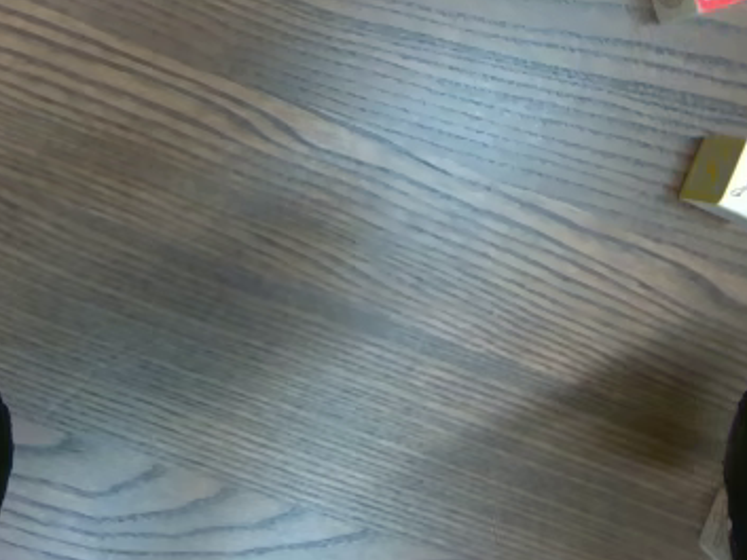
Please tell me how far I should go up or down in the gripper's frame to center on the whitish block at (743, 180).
Down by 46 mm.
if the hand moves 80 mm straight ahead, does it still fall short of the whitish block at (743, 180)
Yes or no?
Yes.
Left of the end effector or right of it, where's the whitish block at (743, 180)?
Right.
